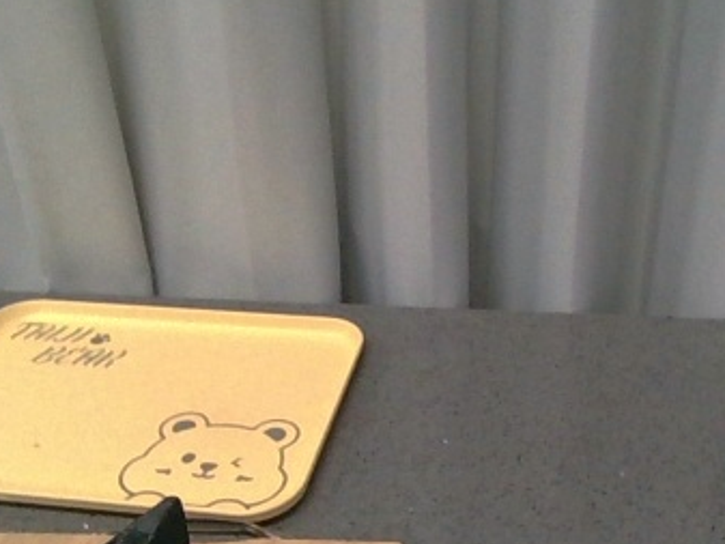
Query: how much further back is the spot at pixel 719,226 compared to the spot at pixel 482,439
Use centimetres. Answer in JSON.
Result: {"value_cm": 11.3}
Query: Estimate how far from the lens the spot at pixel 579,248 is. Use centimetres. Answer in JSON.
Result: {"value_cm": 69.2}
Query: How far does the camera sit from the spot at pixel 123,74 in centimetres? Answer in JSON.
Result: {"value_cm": 69.0}
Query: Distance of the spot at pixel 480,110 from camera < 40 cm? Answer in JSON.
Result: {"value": false}
